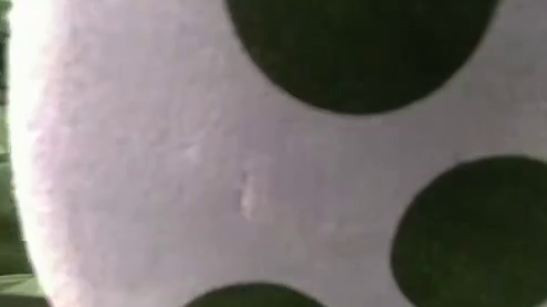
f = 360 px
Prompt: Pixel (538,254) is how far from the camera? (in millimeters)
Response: 53 mm.

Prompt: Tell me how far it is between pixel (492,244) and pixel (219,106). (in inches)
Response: 1.8 in.

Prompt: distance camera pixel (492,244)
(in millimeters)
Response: 54 mm.

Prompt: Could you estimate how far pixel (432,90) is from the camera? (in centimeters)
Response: 4.9 cm.

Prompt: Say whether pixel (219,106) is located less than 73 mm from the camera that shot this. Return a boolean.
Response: True

